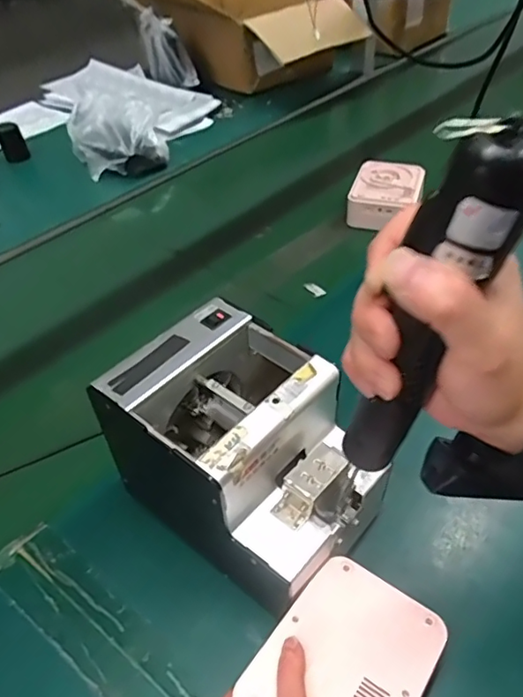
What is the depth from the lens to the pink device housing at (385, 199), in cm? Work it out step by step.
Edge pixels: (347, 195), (422, 195)
Real size across the line of sight ≈ 11.1 cm
Size in the image = 422 - 347 = 75 px
Focal length ≈ 560 px
Distance from the camera = focal length × real size / size in the image = 560 × 11.1 / 75 = 82.9 cm
